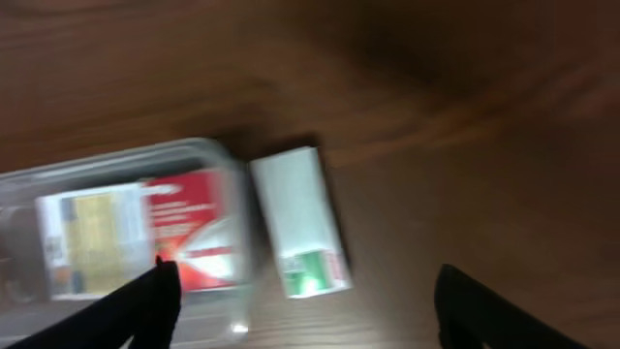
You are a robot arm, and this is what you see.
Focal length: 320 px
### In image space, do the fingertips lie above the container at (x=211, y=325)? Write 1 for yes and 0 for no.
1

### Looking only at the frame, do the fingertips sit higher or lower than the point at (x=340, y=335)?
higher

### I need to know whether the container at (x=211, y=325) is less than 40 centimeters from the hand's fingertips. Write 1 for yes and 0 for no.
1

